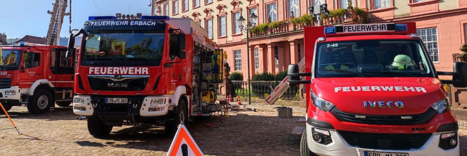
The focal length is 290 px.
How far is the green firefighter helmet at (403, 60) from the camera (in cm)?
445.3
